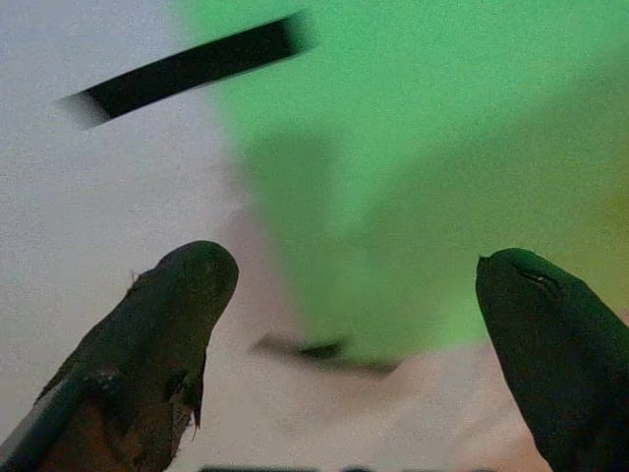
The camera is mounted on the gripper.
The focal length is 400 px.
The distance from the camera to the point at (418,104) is 21.5 cm.
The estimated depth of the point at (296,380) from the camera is 33.7 cm.
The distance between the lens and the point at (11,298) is 26.7 cm.
